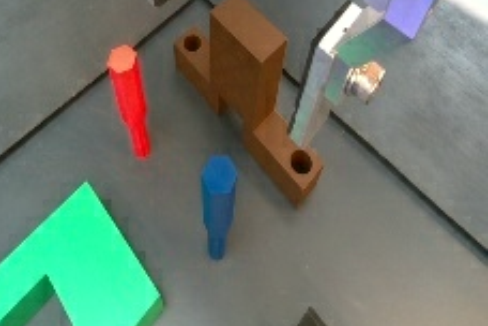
Supposing the image were spun a quarter turn twice, would the blue peg seen at column 219, row 204 lie to the left or right of the red peg seen at column 129, row 97? Left
If I tell a helper to swap the blue peg seen at column 219, row 204 with the red peg seen at column 129, row 97, in which direction would they carry the red peg seen at column 129, row 97 across the image, right or left? Right
